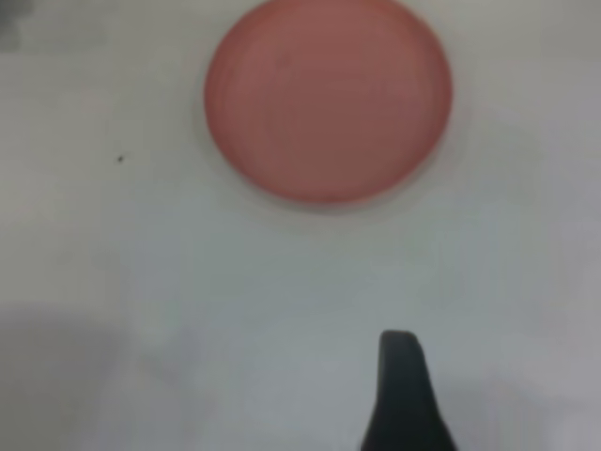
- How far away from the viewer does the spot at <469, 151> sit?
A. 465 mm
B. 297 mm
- A.
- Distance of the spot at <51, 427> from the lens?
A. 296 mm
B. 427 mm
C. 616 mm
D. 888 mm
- B.
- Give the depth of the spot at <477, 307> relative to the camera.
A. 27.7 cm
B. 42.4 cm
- B.
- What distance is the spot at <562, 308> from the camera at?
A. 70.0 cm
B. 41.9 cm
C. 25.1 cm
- B.
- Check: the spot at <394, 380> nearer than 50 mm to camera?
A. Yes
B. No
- B.
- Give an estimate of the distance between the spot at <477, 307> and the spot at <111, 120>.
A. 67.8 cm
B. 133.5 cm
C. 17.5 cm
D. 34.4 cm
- D.
